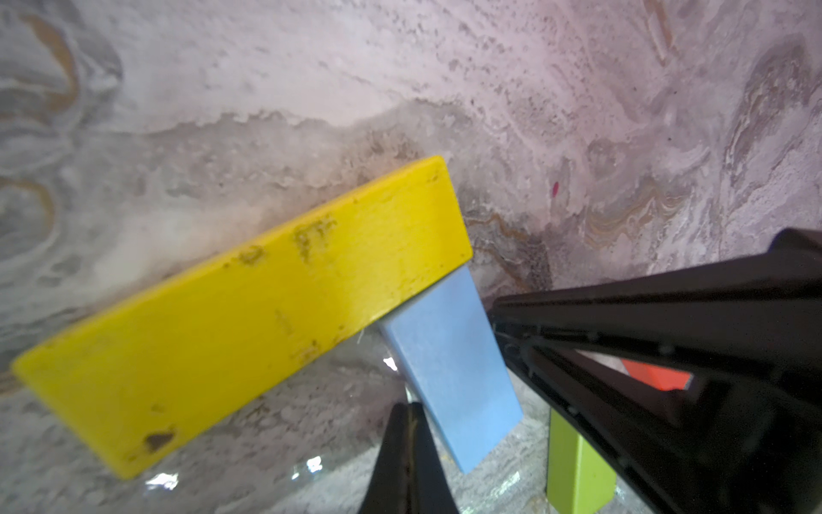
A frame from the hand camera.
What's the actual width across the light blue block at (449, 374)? 2.9cm
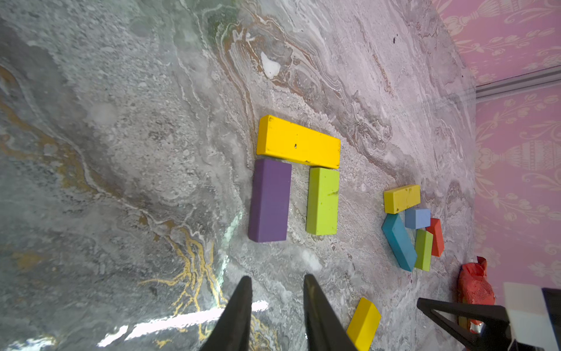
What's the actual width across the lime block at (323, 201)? 3.2cm
